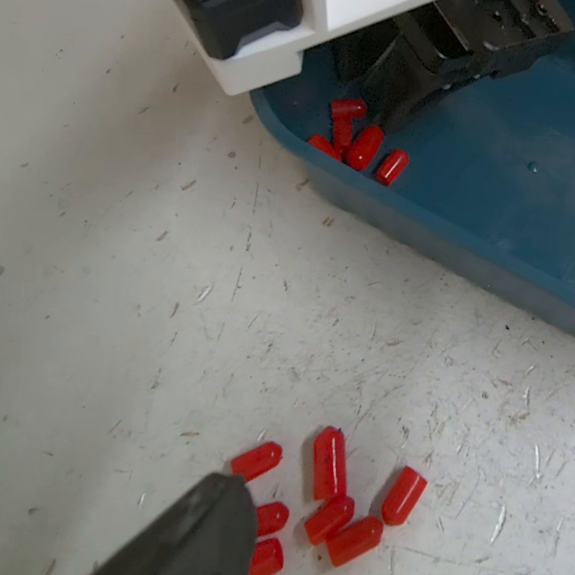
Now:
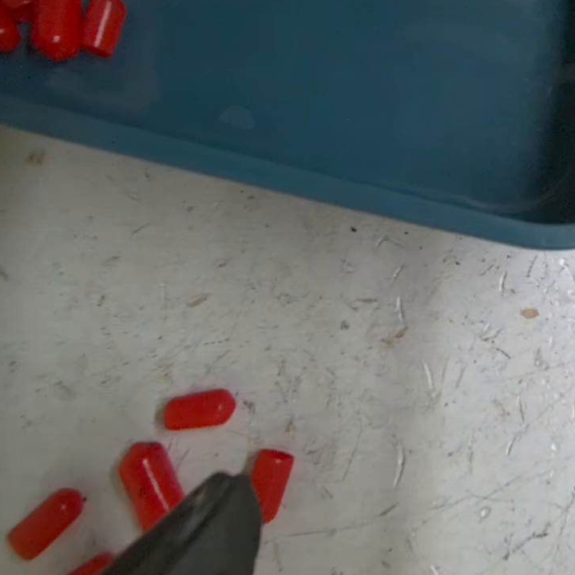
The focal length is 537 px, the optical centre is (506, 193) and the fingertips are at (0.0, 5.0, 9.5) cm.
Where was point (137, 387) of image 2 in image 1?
[338, 389]
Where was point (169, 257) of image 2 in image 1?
[384, 307]
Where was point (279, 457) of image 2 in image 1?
[416, 478]
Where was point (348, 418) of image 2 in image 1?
[471, 469]
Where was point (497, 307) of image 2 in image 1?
out of view
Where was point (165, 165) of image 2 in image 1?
[401, 243]
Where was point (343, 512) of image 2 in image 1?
[448, 546]
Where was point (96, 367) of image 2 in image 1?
[317, 366]
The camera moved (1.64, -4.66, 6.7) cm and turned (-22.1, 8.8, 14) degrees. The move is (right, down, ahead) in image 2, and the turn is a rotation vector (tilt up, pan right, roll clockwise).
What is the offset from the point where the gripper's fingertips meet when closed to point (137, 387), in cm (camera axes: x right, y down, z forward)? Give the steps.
In image 1: (338, 389)
Lens distortion: small
Without the rotation = (338, 389) rotated by (22.1, -8.8, -14) degrees = (287, 223)
Parallax in y = 223 - 387 = -164 px
Pixels from centre = 223 - 193 = 30 px
Depth = (focal length × move down - pixels from centre × move ahead) / parallax = (537 × (-4.66) - 30 × 6.7) / (-164) = (-2502.42 - 201) / (-164) = -2703.42 / (-164) = 16.5 cm
Right of the camera ≈ -11.4 cm
Down from the camera ≈ 5.6 cm
From the fingertips = (right, down, depth) - fingertips = (-11.4, 5.6, 16.5) - (0.0, 5.0, 9.5) = (-11.4, 0.6, 7.0) cm
If I closed now, would that point be between the fingertips? no
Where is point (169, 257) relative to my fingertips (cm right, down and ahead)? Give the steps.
In image 1: (384, 307)
Lens distortion: small
Without the rotation = (384, 307) rotated by (22.1, -8.8, -14) degrees = (303, 137)
Parallax in x = 303 - 169 = 134 px
Pixels from centre = 303 - 506 = -203 px
Depth = (focal length × move right - pixels from centre × move ahead) / parallax = (537 × 1.64 - (-203) × 6.7) / 134 = (880.68 - (-1360.1)) / 134 = 2240.78 / 134 = 16.7 cm
Right of the camera = (x - centre x) × depth / focal length = (169 - 506) × 16.7 / 537 = -10.5 cm
Down from the camera = (y - centre y) × depth / focal length = (257 - 193) × 16.7 / 537 = 2.0 cm
From the fingertips = (right, down, depth) - fingertips = (-10.5, 2.0, 16.7) - (0.0, 5.0, 9.5) = (-10.5, -3.0, 7.2) cm
If I closed now, would that point be between the fingertips? no
